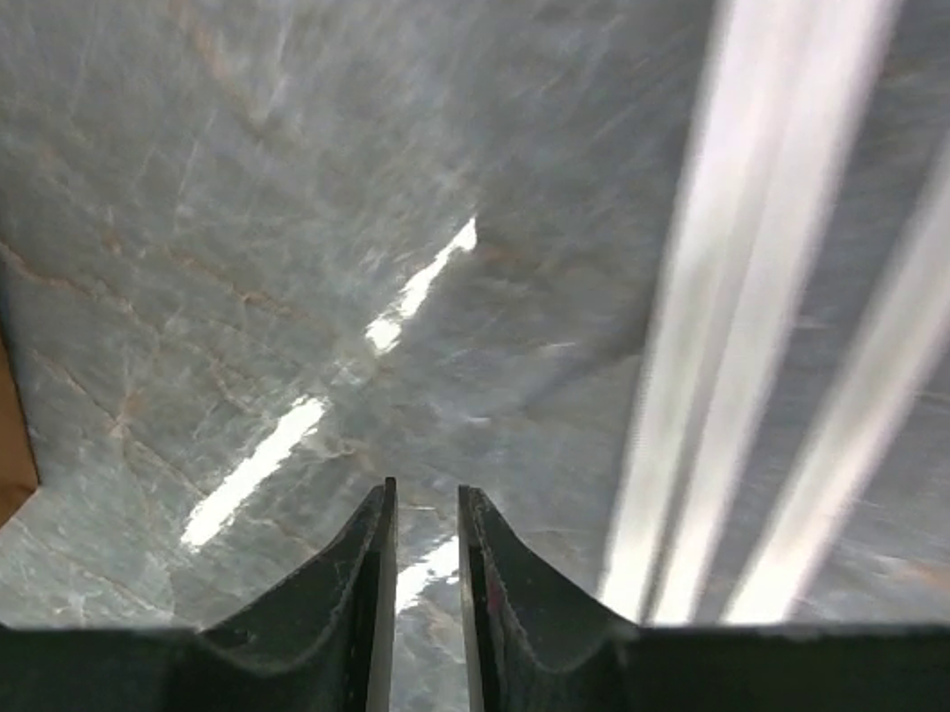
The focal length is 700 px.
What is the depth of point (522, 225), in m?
0.139
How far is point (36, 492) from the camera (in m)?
0.223
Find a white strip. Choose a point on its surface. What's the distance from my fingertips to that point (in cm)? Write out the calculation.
Where the fingertips would meet: pixel (426, 505), depth ~ 14.9 cm
White strip: pixel (947, 253), depth ~ 12.4 cm
Forward = object depth - fingertip depth = 12.4 - 14.9 = -2.5 cm
Right of the fingertips ~ 9.3 cm
Down from the fingertips ~ -4.8 cm
Total distance = sqrt(forward**2 + right**2 + down**2) = sqrt((-2.5)**2 + 9.3**2 + (-4.8)**2) = 10.8 cm
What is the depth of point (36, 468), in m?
0.216
